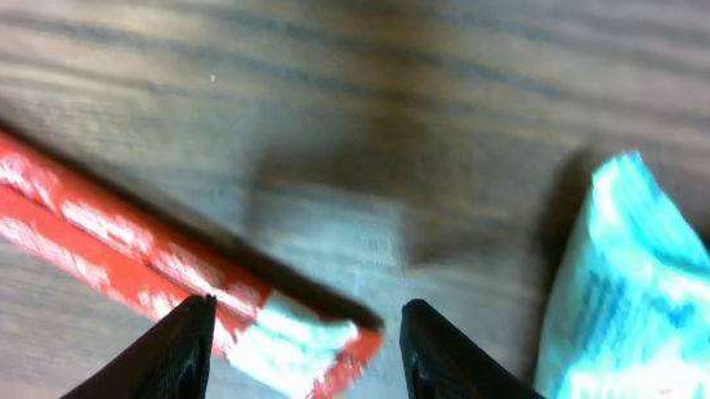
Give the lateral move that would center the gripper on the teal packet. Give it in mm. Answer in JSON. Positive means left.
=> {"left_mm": -62}
